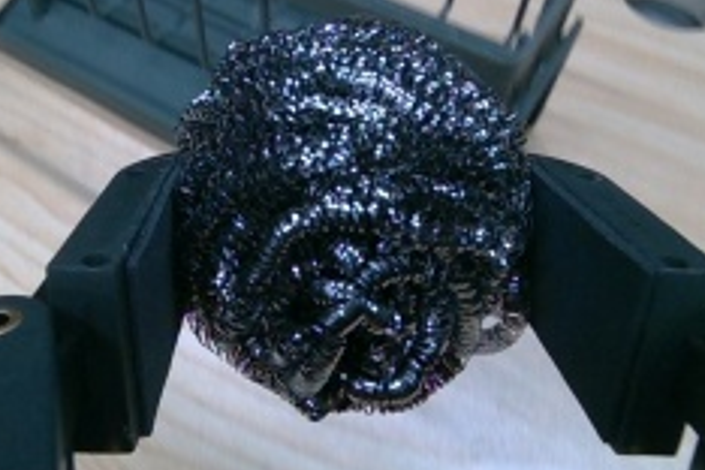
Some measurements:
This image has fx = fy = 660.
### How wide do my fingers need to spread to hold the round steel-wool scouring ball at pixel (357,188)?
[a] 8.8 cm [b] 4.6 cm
b

